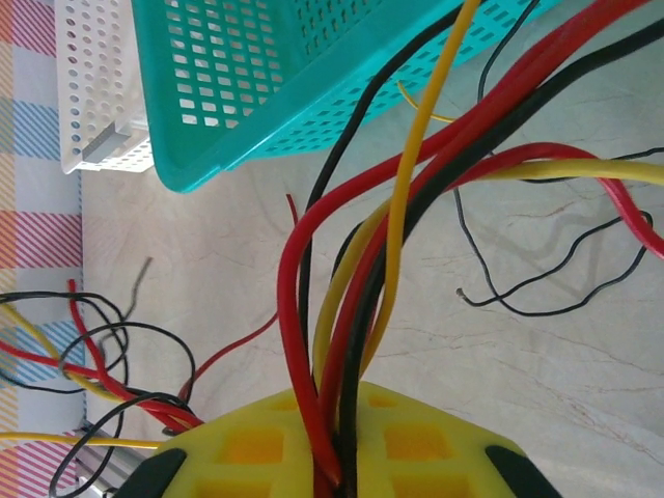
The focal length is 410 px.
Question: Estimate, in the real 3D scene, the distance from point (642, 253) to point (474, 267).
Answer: 72 mm.

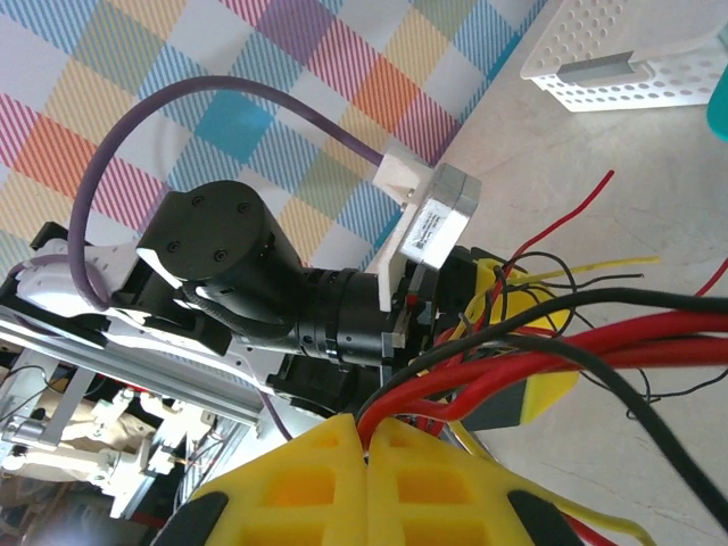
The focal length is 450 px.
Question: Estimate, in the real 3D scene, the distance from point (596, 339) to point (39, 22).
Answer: 748 mm.

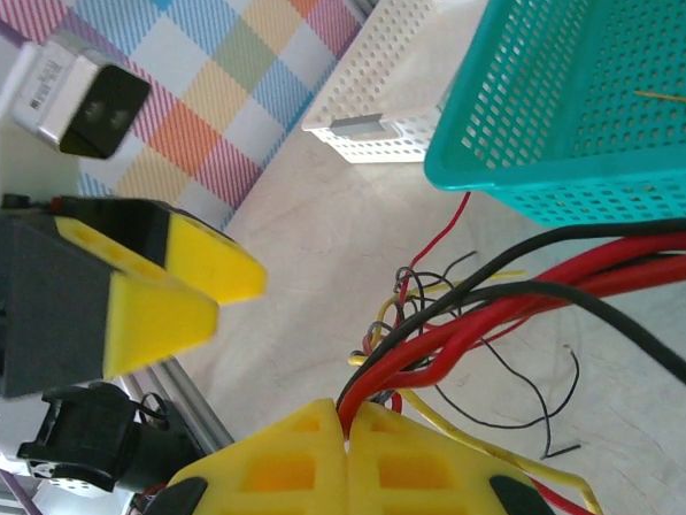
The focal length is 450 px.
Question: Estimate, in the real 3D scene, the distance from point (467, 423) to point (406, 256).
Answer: 168 mm.

